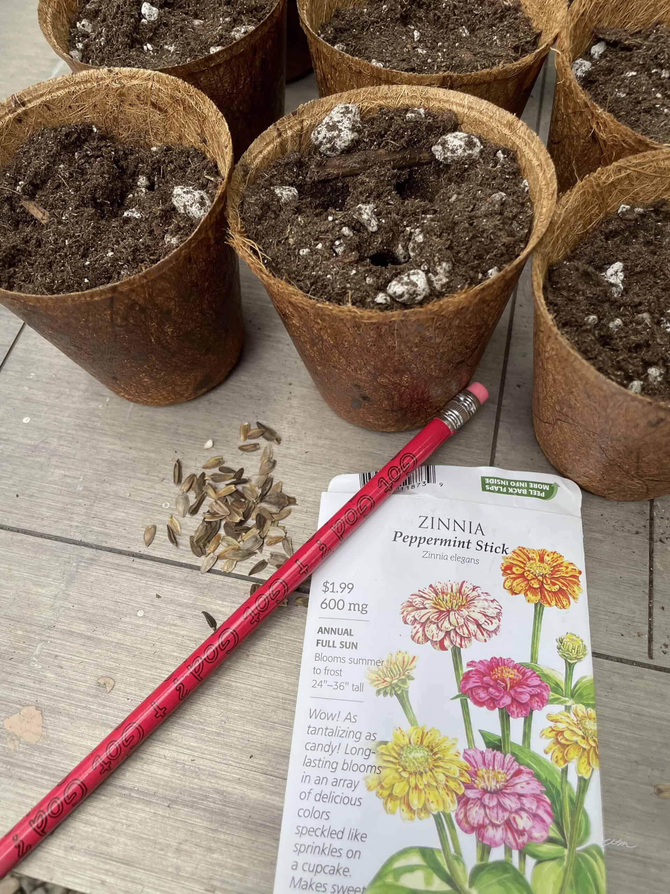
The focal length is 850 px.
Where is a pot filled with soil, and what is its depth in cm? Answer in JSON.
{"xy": [391, 240], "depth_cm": 25.7}
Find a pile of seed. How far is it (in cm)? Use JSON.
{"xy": [233, 508], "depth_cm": 29.0}
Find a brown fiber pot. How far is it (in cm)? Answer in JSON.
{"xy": [410, 339], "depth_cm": 24.4}
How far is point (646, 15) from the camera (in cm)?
32.1
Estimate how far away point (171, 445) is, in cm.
30.7
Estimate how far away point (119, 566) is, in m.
0.285
